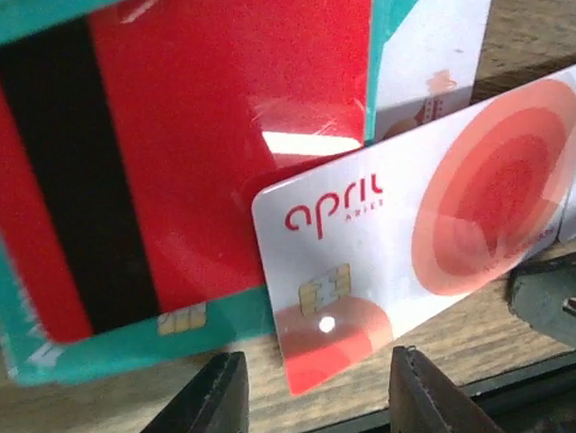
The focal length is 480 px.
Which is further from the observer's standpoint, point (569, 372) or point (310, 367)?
point (569, 372)

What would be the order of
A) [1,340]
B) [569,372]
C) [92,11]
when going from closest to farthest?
[92,11], [1,340], [569,372]

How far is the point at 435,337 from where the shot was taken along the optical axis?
12.9 cm

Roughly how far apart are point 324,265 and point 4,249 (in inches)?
2.04

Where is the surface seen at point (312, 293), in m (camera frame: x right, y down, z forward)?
(0.005, 0.015, 0.094)

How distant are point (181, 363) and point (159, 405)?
1.1 cm

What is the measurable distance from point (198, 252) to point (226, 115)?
0.076 ft

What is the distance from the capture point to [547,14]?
89mm

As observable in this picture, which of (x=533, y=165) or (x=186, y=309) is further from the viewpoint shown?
(x=533, y=165)

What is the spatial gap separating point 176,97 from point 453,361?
0.115 meters

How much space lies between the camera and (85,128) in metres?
0.062

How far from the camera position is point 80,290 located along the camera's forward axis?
0.240 ft

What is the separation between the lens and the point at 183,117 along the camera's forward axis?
0.216 ft

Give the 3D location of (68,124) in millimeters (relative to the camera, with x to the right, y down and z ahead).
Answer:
(-27, -11, 61)

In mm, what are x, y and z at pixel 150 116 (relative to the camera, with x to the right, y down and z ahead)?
(-18, -13, 64)

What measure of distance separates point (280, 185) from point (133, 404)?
5.2 centimetres

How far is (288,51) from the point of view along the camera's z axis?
0.218 ft

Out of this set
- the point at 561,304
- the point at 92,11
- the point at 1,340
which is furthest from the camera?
the point at 561,304

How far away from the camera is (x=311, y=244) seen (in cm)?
8.7

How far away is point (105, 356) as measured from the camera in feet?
0.269

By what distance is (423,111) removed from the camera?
88 mm

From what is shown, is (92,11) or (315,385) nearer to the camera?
(92,11)

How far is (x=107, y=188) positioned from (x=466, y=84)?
0.066m
